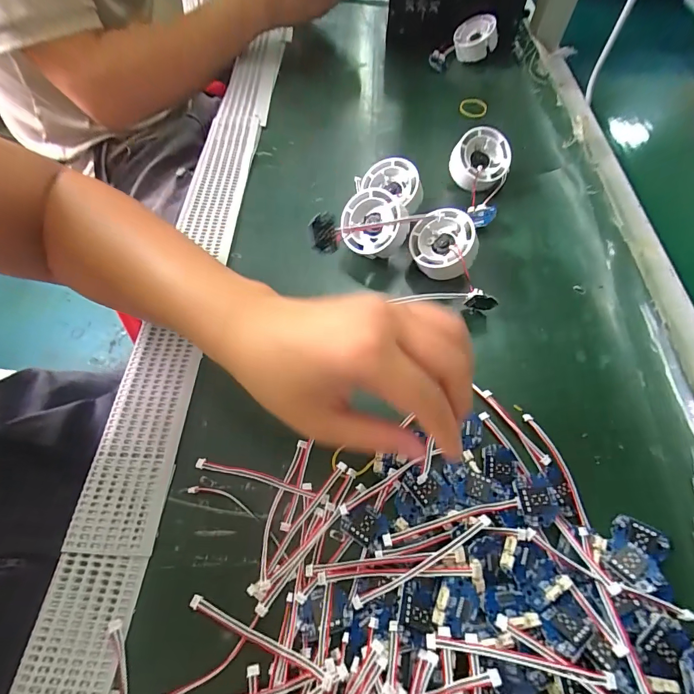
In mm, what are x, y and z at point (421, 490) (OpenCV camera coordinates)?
(46, 88, 244)

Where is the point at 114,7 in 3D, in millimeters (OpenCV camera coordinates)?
(-291, -426, 498)

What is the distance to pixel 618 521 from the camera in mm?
244

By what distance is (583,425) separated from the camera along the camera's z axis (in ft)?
0.910

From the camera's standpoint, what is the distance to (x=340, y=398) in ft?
0.610

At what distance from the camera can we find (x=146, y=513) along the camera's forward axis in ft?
0.816

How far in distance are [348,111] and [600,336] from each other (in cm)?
39.2

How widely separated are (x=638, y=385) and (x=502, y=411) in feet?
0.335

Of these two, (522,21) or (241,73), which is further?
(522,21)

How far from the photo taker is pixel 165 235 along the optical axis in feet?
0.834

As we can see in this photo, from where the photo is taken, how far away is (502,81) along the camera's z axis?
1.771ft

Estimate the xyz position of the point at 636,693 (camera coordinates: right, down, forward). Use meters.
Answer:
(0.141, 0.168, 0.193)

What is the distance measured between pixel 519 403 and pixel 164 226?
0.273m

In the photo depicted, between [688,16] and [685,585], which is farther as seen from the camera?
[688,16]

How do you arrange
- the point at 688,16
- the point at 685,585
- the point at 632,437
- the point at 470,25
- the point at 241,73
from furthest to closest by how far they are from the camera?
the point at 688,16 > the point at 470,25 > the point at 241,73 > the point at 632,437 > the point at 685,585

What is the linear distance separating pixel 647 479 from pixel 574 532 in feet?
0.220

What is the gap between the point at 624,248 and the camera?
13.64 inches

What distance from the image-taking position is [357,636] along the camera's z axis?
215 millimetres

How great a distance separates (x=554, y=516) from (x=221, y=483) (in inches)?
8.15

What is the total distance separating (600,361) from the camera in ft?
0.991

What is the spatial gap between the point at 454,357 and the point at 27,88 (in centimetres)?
69.9

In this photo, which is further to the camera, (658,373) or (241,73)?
(241,73)

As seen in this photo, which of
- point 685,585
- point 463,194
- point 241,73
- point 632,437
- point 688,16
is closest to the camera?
point 685,585
